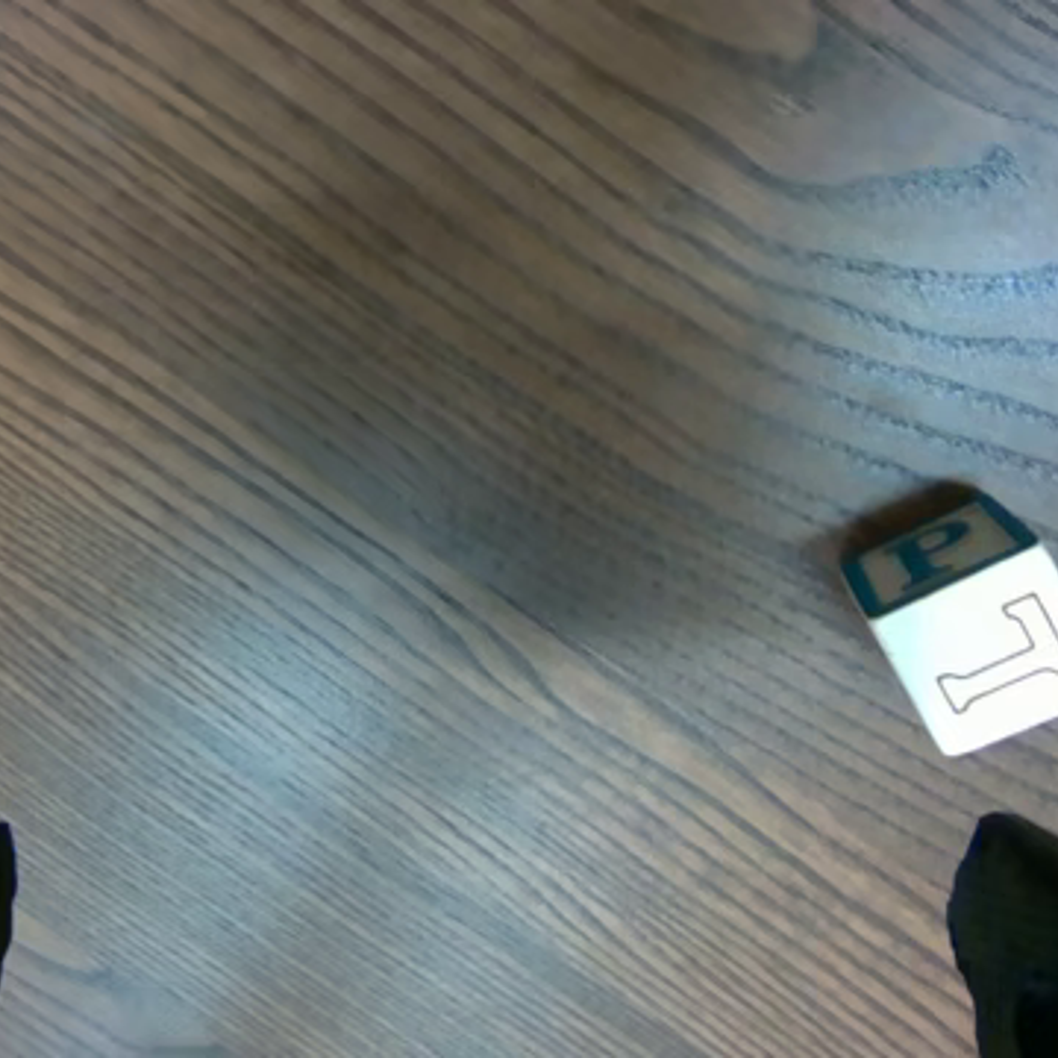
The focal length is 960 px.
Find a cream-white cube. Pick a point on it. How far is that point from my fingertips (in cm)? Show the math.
Where the fingertips would meet: at (434, 869), depth ≈ 9.5 cm
Cream-white cube: at (980, 627), depth ≈ 15.7 cm
Ahead = object depth - fingertip depth = 15.7 - 9.5 = 6.2 cm
Right of the fingertips ≈ 9.0 cm
Down from the fingertips ≈ -1.8 cm
Straight-line distance = √(ahead² + right² + down²) = √(6.2² + 9.0² + (-1.8)²) = 11.1 cm
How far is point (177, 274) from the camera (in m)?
0.197
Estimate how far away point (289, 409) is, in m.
0.202
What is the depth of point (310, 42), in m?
0.177
